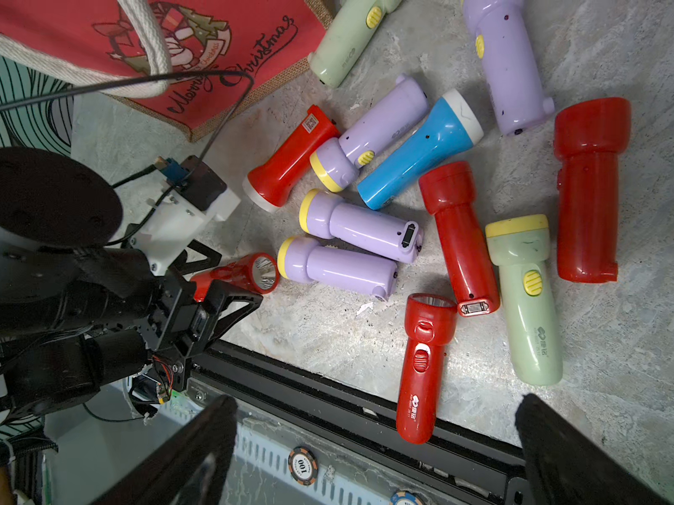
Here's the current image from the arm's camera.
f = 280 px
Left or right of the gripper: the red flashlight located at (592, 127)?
right

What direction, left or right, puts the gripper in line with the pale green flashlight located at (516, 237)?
right

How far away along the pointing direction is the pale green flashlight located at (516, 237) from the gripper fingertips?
134 mm

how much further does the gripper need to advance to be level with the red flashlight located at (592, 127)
153 mm

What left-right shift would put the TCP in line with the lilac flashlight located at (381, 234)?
right: 8 mm

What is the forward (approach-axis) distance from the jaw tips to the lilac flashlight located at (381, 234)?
178 mm

